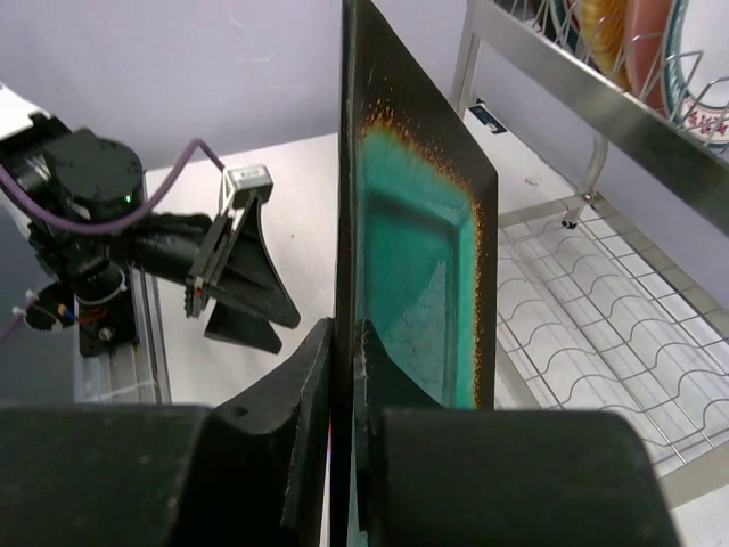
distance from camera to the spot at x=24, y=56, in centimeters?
about 65.0 centimetres
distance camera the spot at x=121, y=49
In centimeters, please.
about 68.9 centimetres
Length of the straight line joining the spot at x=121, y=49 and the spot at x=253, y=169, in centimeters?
about 44.0 centimetres
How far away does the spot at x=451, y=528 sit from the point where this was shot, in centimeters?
about 2.9 centimetres
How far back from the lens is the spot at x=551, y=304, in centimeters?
about 59.4 centimetres
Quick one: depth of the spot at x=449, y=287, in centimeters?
about 21.4 centimetres
